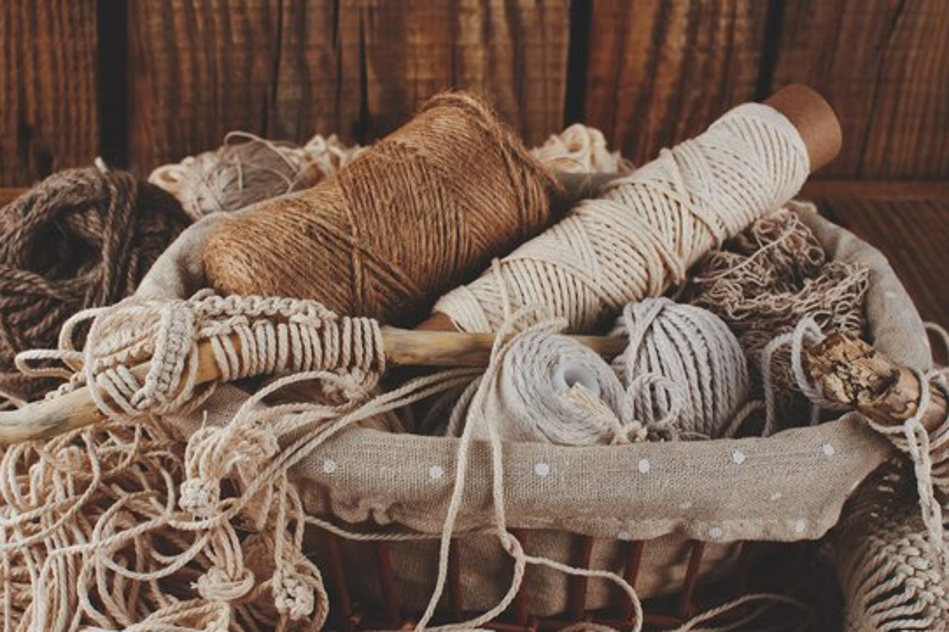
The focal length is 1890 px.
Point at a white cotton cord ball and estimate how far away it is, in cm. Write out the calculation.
Pixel: (557, 396)
Edge pixels: (463, 407), (629, 410)
Apparent span = √((629 − 463)² + (410 − 407)²) = 166 px
Actual span ≈ 7.9 cm
Depth = focal length × actual span / apparent span = 1890 × 7.9 / 166 = 89.9 cm
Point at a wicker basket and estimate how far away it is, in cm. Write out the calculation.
Pixel: (638, 557)
Edge pixels: (333, 594), (927, 363)
Apparent span = √((927 − 333)² + (594 − 363)²) = 637 px
Actual span ≈ 31.0 cm
Depth = focal length × actual span / apparent span = 1890 × 31.0 / 637 = 92.0 cm
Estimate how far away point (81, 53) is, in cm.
129.1
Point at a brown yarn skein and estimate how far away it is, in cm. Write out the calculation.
Pixel: (393, 219)
Edge pixels: (214, 286), (543, 167)
Apparent span = √((543 − 214)² + (286 − 167)²) = 350 px
Actual span ≈ 18.8 cm
Depth = focal length × actual span / apparent span = 1890 × 18.8 / 350 = 101.5 cm
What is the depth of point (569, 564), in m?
0.902
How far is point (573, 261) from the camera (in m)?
1.017
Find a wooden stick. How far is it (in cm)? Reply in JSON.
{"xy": [209, 370], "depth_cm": 88.2}
